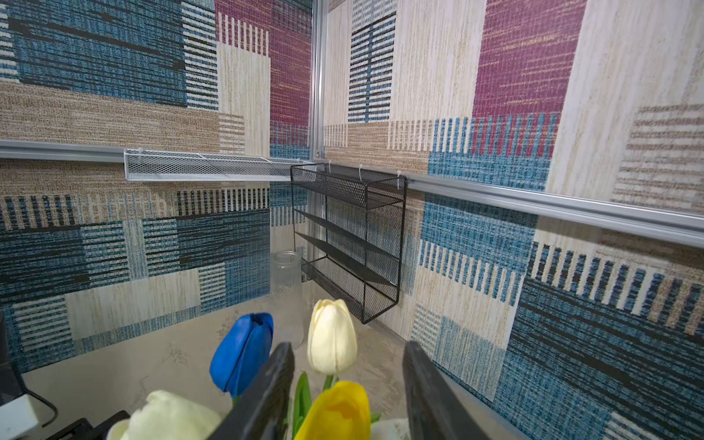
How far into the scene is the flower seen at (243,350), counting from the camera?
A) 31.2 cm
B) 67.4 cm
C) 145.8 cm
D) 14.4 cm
D
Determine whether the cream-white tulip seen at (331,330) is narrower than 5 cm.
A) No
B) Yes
B
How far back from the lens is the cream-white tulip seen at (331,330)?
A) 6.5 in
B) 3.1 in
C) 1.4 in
A
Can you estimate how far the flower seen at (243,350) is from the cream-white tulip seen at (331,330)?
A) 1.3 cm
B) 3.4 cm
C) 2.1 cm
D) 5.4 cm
D
